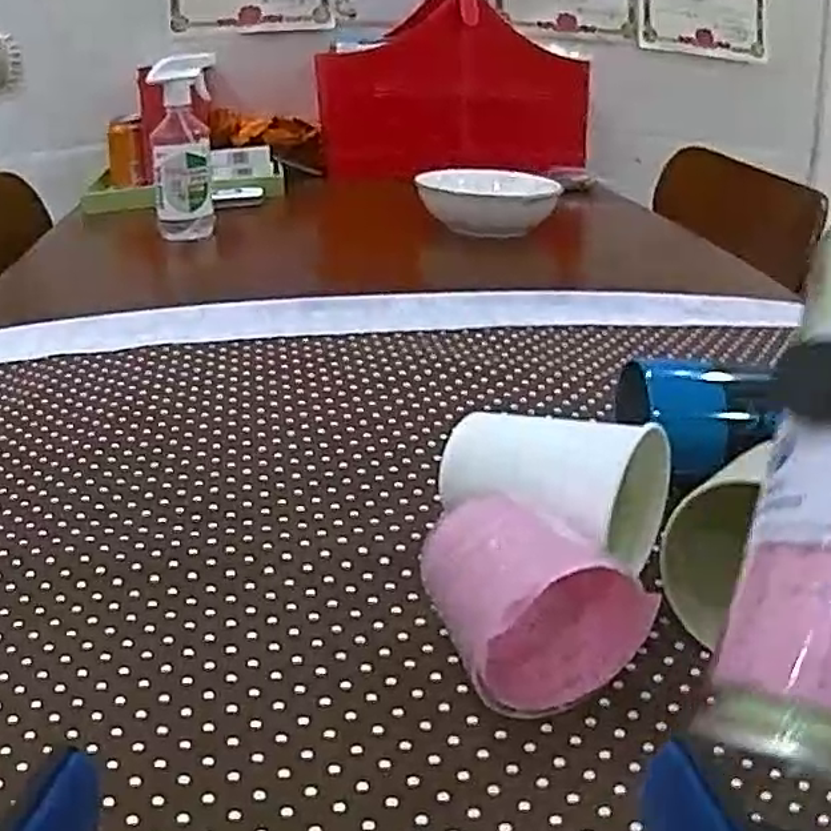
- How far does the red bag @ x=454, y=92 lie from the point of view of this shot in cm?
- About 109.1 cm from the camera.
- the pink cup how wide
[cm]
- Roughly 6.0 cm.
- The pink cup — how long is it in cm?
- 8.6 cm.
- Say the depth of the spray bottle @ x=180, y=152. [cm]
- It's 82.0 cm away.
